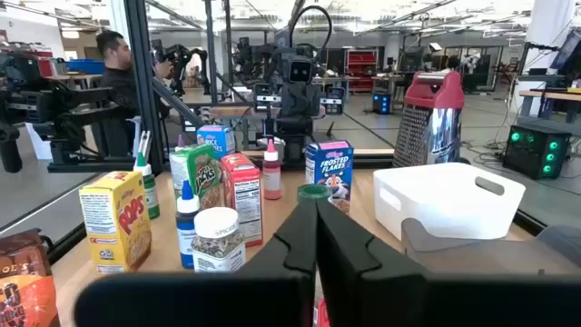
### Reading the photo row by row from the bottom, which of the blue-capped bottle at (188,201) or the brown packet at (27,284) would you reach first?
the brown packet

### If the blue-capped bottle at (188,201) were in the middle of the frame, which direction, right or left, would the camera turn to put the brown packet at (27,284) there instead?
left

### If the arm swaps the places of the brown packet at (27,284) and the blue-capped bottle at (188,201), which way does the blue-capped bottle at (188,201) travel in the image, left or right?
left

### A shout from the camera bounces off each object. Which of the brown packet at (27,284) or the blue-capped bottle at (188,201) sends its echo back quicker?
the brown packet

